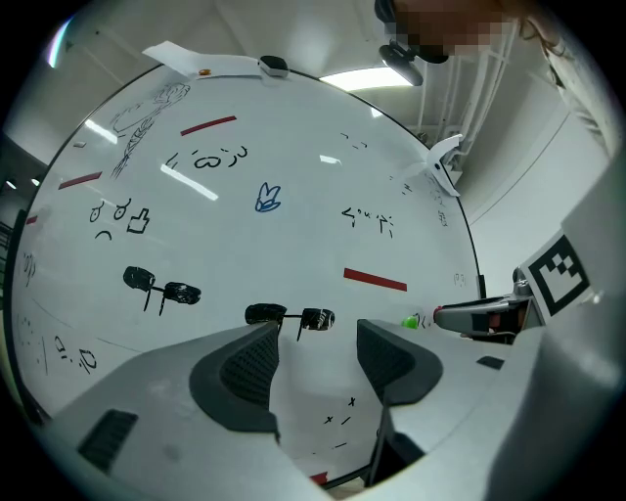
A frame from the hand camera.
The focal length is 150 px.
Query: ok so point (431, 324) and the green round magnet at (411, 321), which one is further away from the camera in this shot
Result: Point (431, 324).
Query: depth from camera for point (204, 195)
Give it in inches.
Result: 4.6 in.
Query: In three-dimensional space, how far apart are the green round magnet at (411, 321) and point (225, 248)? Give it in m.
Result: 0.225 m.
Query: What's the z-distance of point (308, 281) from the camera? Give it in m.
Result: 0.135 m.
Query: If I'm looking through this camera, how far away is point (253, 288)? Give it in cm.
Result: 11.6 cm.
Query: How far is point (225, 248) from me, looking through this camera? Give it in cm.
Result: 11.5 cm.
